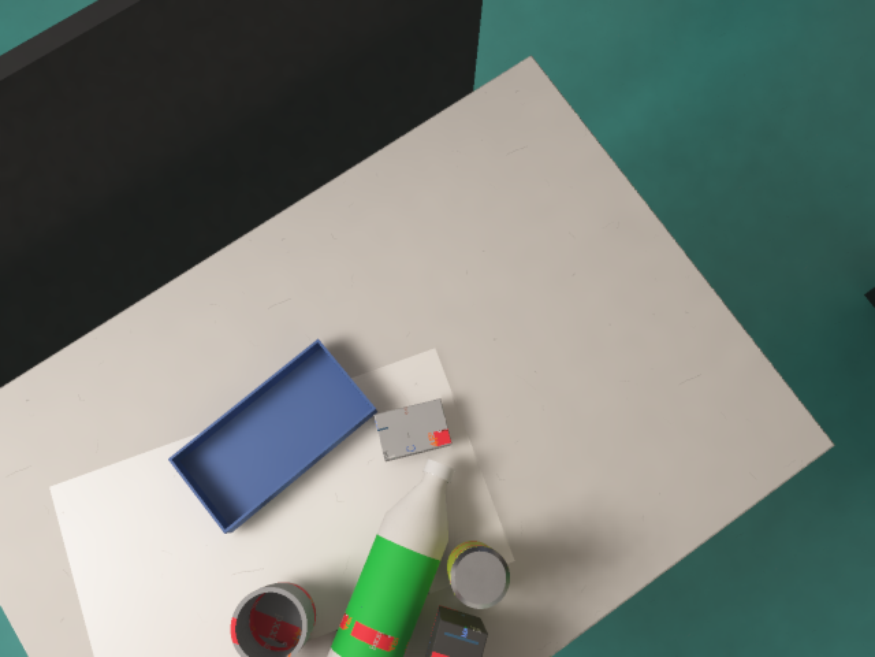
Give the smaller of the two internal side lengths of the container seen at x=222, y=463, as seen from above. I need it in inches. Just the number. 3.6
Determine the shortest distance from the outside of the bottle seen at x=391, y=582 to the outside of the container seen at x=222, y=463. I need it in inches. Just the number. 3.0
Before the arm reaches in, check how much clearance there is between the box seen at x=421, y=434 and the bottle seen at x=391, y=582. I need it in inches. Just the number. 0.4
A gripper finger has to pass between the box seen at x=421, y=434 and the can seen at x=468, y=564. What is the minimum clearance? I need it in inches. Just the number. 3.9
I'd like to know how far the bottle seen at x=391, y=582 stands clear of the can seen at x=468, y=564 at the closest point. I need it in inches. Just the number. 0.3
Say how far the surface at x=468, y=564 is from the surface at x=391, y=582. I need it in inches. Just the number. 3.9
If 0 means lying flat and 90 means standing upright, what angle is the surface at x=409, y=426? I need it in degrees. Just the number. 0
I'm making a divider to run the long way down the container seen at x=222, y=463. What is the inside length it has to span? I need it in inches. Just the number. 7.5
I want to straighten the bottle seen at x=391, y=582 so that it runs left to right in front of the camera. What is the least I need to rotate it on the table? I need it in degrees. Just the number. 68
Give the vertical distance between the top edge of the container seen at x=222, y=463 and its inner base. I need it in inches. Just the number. 1.2
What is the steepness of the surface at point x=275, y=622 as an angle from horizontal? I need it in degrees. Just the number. 0
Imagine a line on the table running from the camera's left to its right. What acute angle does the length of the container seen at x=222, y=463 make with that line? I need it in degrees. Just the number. 40
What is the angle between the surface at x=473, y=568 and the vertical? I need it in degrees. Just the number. 90
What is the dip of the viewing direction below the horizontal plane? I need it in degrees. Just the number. 78
